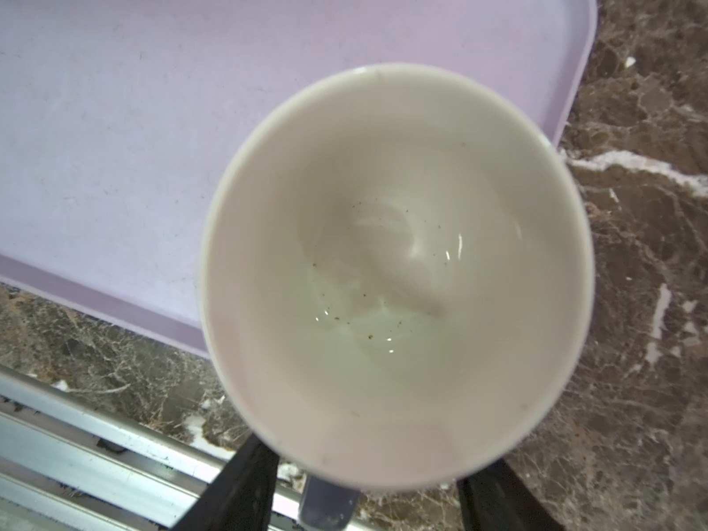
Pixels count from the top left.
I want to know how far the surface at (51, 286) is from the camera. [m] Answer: 0.15 meters
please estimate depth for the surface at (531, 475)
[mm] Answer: 155 millimeters
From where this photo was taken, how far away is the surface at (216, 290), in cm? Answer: 7 centimeters
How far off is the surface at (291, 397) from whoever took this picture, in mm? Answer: 77 millimeters
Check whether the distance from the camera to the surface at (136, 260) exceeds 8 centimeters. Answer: Yep
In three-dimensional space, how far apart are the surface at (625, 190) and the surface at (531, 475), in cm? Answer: 15 centimeters
